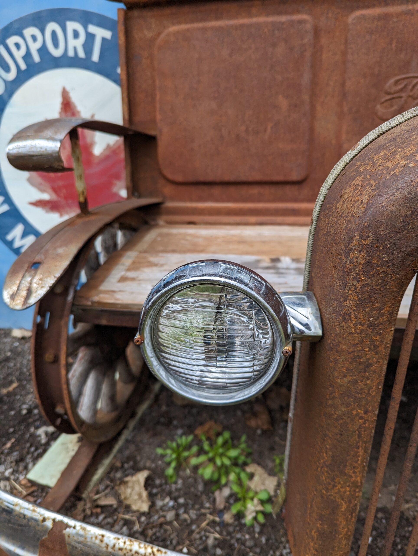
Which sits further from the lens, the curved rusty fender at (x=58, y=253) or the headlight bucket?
the curved rusty fender
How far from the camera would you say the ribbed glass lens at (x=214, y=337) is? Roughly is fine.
roughly 617mm
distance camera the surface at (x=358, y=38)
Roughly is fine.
roughly 1273mm
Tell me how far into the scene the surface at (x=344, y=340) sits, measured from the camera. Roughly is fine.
roughly 613mm
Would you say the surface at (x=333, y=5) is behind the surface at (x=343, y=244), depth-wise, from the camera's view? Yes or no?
yes
